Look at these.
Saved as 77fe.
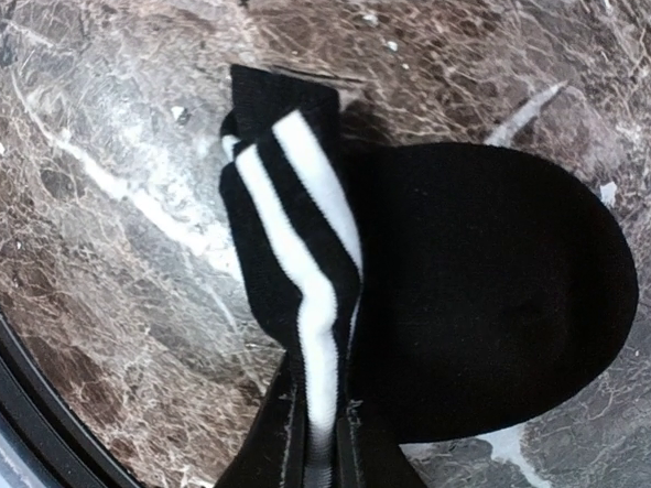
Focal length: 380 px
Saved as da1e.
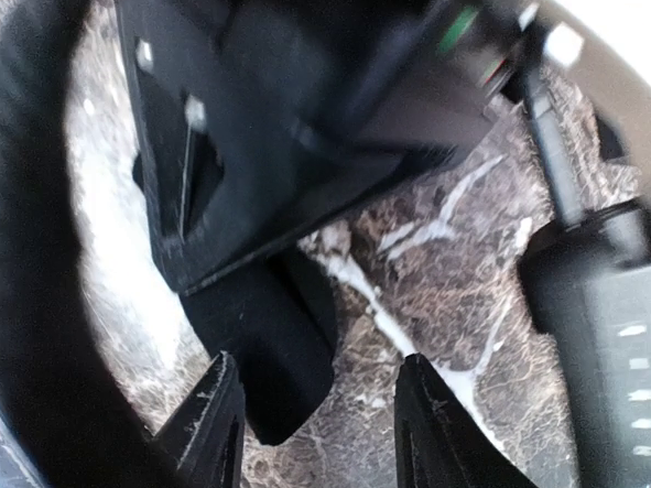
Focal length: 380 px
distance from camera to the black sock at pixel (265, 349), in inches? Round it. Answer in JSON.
{"estimate_in": 4}
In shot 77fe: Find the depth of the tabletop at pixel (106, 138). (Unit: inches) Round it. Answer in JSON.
{"estimate_in": 3}
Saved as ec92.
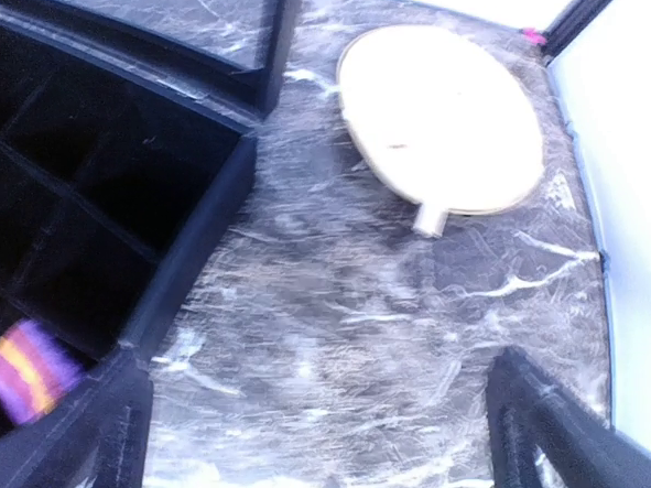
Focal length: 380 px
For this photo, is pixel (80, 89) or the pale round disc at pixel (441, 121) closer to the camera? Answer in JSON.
{"estimate": "pixel (80, 89)"}
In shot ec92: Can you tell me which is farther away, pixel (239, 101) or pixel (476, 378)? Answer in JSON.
{"estimate": "pixel (476, 378)"}
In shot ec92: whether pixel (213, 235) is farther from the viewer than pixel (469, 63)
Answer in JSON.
{"estimate": false}
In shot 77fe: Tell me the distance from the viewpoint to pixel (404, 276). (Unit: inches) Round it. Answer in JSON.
{"estimate_in": 3}
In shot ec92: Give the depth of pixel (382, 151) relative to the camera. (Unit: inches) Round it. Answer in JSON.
{"estimate_in": 11}
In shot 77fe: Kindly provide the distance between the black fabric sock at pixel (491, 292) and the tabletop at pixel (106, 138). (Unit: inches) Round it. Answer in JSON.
{"estimate_in": 4}
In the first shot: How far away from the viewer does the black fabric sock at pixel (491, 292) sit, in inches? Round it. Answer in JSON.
{"estimate_in": 3}
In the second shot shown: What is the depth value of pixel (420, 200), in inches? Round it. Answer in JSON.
{"estimate_in": 6}
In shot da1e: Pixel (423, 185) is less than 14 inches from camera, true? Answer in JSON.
{"estimate": true}
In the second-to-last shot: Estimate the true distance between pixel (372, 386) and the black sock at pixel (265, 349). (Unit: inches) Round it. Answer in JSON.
{"estimate_in": 2}
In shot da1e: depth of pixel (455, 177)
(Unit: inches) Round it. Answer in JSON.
{"estimate_in": 6}
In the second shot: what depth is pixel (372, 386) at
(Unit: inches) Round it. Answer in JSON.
{"estimate_in": 5}
